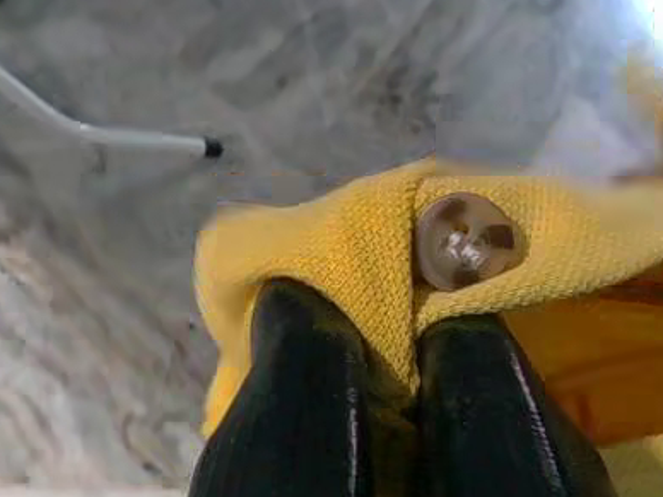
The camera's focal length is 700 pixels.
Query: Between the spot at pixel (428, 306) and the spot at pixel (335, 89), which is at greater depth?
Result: The spot at pixel (335, 89)
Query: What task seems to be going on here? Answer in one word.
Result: Buttoning
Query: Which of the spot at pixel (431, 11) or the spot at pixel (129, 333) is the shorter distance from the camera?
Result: The spot at pixel (129, 333)
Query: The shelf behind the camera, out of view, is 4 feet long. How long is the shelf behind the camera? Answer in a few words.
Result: 4 feet
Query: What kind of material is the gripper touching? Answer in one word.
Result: Fabric
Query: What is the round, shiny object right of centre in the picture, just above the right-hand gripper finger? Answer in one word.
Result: Button
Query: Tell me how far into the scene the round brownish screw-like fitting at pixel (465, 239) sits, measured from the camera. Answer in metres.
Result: 0.08 meters
